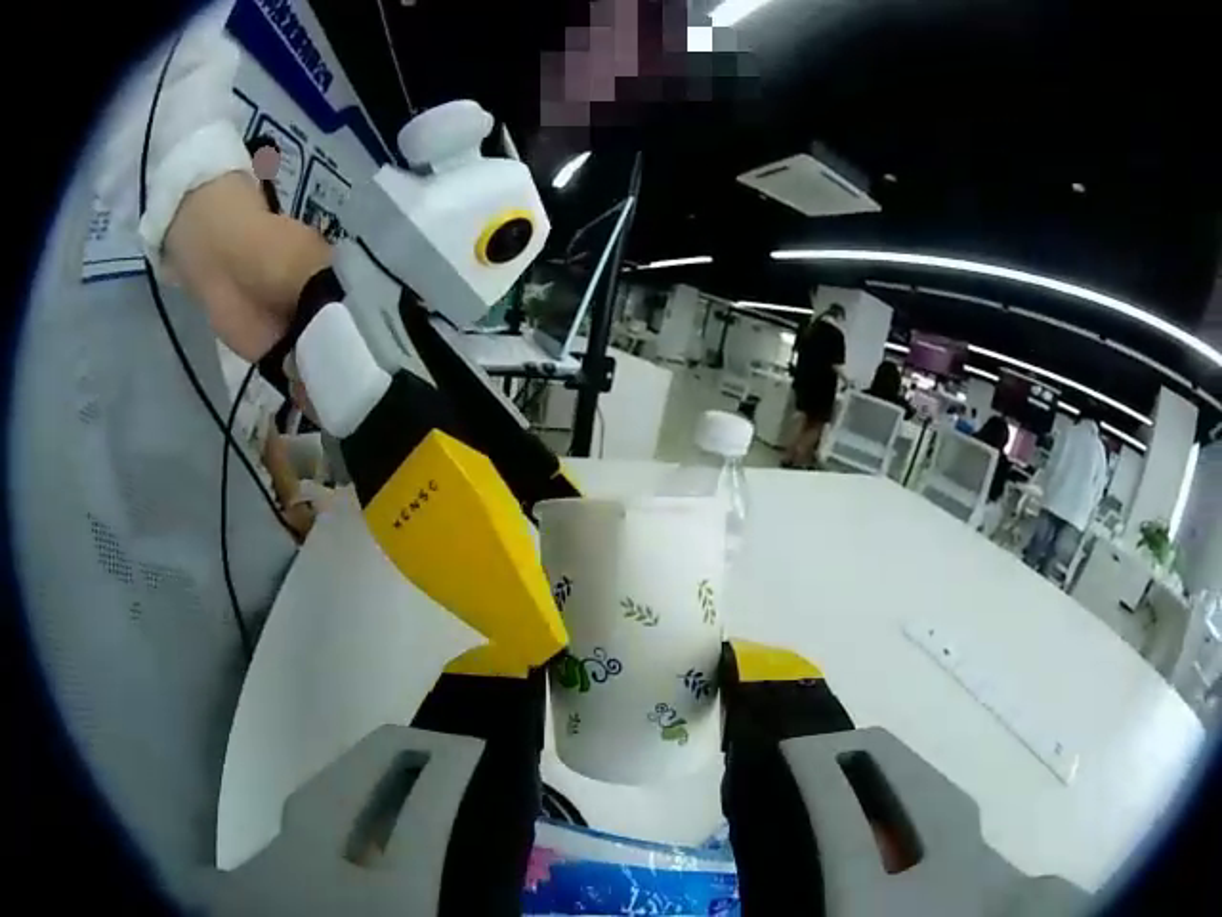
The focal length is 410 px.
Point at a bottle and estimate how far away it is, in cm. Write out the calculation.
Pixel: (711, 472)
Edge pixels: (663, 483), (745, 489)
Apparent size = √((745 − 663)² + (489 − 483)²) = 82 px
Actual size ≈ 5.1 cm
Depth = focal length × actual size / apparent size = 410 × 5.1 / 82 = 25.5 cm
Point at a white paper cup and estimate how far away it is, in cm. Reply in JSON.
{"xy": [634, 568], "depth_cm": 9.3}
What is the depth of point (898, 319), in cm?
434.0
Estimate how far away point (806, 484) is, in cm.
74.0
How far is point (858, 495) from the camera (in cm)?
73.9
